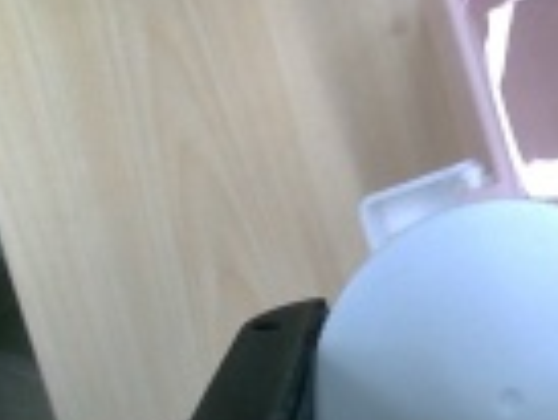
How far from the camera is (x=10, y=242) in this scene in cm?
32.0

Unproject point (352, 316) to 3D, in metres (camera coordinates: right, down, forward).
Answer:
(0.007, 0.011, 0.088)

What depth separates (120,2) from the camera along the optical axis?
32.0 cm

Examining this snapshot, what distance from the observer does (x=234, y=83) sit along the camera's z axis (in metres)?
0.312

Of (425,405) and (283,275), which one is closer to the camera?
(425,405)

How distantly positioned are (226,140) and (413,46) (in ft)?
0.231

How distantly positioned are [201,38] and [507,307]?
0.803 feet

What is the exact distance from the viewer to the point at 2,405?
0.420 meters

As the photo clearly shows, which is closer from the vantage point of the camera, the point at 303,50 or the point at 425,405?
the point at 425,405

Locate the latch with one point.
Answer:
(425, 201)

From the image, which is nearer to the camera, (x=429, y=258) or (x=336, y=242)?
(x=429, y=258)

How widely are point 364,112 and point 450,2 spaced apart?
0.131 m

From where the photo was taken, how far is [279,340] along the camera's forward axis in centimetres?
9.4

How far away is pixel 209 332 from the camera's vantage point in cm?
30.6

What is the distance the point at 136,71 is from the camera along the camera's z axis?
31.8cm

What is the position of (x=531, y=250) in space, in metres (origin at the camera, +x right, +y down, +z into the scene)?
(0.025, 0.004, 0.085)

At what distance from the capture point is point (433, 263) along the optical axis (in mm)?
87
